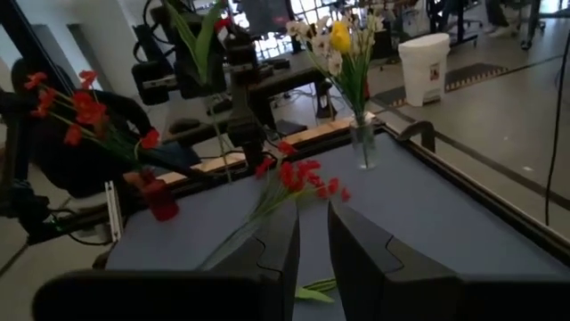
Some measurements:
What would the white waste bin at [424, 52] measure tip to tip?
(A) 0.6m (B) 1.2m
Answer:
(A)
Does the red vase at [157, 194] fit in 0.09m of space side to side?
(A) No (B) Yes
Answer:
(B)
